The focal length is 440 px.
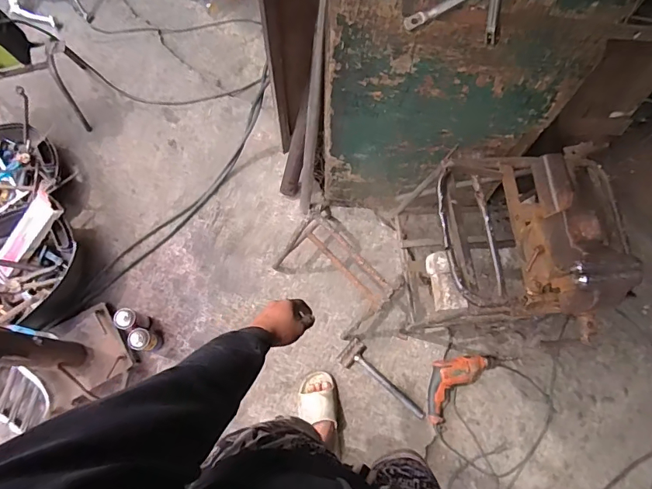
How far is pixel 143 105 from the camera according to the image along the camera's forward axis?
1.723m

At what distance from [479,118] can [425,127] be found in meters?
0.144

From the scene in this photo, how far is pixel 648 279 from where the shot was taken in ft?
5.308

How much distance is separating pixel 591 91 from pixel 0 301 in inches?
78.54

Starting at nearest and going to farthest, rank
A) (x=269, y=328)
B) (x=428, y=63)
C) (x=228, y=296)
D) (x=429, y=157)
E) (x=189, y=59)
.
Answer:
(x=269, y=328) → (x=428, y=63) → (x=429, y=157) → (x=228, y=296) → (x=189, y=59)

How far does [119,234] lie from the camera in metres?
1.572

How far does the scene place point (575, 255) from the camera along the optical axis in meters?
0.941

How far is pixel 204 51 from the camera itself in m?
1.832

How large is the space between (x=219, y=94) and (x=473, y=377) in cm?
144.3

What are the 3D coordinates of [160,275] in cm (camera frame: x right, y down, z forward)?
(-58.9, 11.2, 155.2)

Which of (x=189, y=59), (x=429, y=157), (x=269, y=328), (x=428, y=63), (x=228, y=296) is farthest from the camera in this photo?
(x=189, y=59)

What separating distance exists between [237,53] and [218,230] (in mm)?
786

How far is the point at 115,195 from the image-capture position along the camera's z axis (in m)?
1.633

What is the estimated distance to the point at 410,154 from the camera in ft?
4.489

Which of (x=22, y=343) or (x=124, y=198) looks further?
(x=124, y=198)

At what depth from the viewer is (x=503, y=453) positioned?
1446mm

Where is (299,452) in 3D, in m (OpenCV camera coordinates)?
(-0.035, 0.270, 0.567)

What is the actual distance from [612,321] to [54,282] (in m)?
1.969

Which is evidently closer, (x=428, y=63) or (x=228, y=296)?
(x=428, y=63)

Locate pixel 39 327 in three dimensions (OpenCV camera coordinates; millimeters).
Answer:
(-922, 268, 1405)

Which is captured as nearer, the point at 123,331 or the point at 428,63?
the point at 428,63

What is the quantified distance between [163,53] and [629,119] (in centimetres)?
172.1

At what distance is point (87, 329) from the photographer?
1426 millimetres
